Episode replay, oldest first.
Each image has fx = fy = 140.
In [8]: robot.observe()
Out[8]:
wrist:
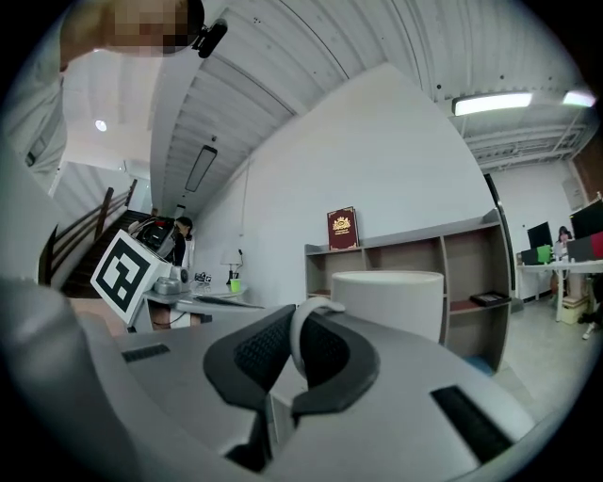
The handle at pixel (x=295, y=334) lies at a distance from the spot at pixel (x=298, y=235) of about 36.0 inches.
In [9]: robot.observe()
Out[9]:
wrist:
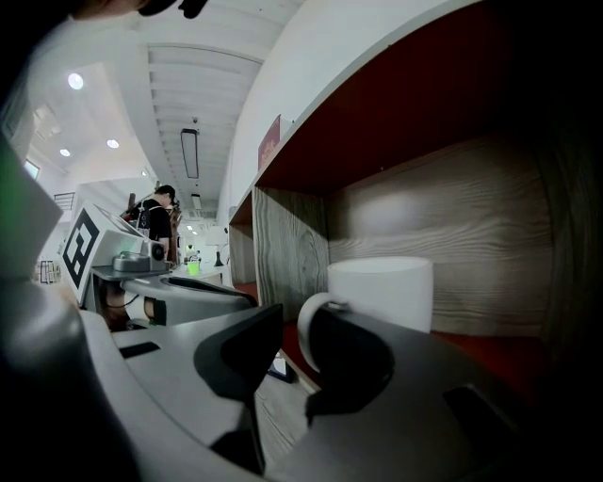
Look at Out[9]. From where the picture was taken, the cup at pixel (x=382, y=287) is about 3.3 inches away.
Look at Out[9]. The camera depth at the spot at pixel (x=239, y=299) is 4.1 inches.
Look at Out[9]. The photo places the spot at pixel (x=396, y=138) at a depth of 4.0 inches.
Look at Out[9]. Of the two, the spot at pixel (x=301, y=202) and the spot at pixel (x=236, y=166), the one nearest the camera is the spot at pixel (x=301, y=202).
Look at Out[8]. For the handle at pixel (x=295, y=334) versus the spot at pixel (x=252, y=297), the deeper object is the spot at pixel (x=252, y=297).
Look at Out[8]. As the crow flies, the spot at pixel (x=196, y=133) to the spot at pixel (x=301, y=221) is 78.1 inches.
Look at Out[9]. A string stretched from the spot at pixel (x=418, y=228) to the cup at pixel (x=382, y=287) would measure 4.1 inches.
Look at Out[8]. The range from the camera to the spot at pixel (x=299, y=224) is 39.8 inches.
